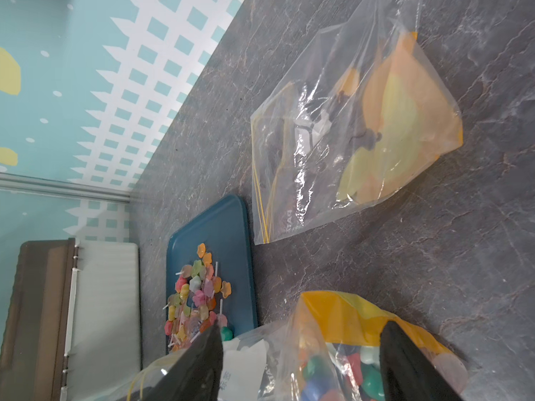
1. Does the hand's line of travel pass the ziploc bag at pixel (357, 120) at a distance of 30 mm or less?
no
2. Is the blue tray at pixel (218, 227) at a distance of less than 100 mm from the tips of the gripper fingers?
no
3. Along the approach vector, what's the offset from the TCP to the ziploc bag at pixel (357, 120)?
~185 mm
